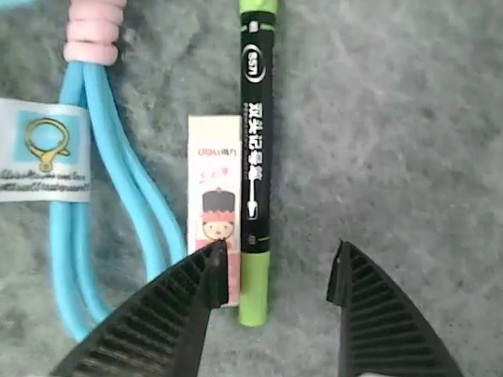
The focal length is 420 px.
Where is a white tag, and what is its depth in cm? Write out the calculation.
Location: (35, 153)
Endpoints: (35, 103), (35, 200)
Size in the image = 200 − 103 = 97 px
Actual size ≈ 2.8 cm
Depth = focal length × actual size / size in the image = 420 × 2.8 / 97 = 12.1 cm
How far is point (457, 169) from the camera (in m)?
0.14
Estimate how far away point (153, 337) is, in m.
0.09
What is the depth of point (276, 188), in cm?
14.1
